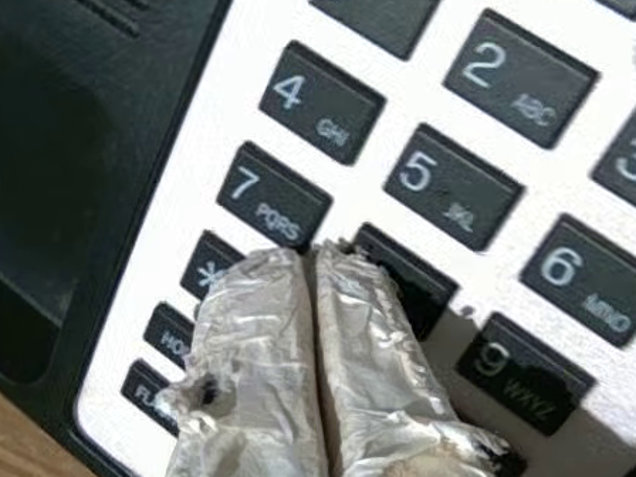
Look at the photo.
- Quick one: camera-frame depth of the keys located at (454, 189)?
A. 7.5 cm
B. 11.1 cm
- B
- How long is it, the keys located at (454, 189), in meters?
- 0.015 m
